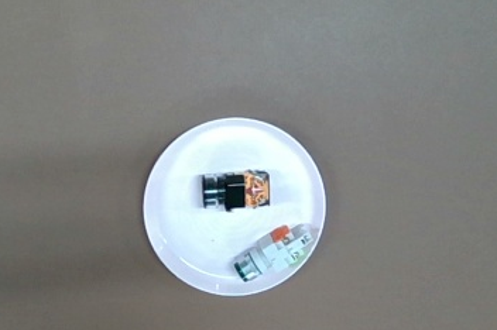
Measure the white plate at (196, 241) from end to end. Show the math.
True span ≈ 18.4 cm
Endpoints: (144, 207), (325, 207)
Span in the image = 325 − 144 = 181 px
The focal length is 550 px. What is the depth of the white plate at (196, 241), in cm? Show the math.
Depth = focal length × true span ÷ span in the image = 550 × 18.4 ÷ 181 = 55.9 cm
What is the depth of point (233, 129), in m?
0.54
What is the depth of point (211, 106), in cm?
54.4
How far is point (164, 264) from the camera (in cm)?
59.0
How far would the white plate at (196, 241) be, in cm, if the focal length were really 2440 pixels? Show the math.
Depth = focal length × true span ÷ span in the image = 2440 × 18.4 ÷ 181 = 248.0 cm
